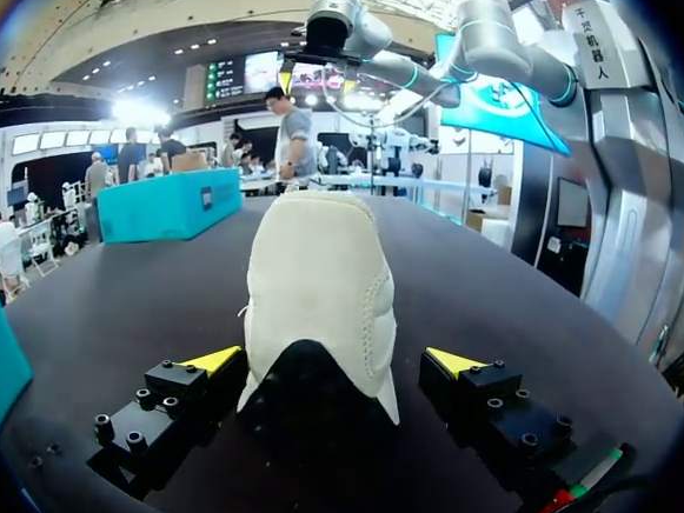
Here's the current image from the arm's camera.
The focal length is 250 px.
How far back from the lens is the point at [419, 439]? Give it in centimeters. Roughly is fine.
Depth: 11 cm.
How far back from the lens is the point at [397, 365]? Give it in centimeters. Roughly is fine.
Depth: 17 cm.
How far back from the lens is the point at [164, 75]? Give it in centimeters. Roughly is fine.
Depth: 364 cm.
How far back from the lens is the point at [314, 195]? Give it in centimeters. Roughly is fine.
Depth: 9 cm.
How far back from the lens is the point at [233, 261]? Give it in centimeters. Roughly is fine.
Depth: 35 cm.
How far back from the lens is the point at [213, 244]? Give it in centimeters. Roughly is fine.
Depth: 42 cm.
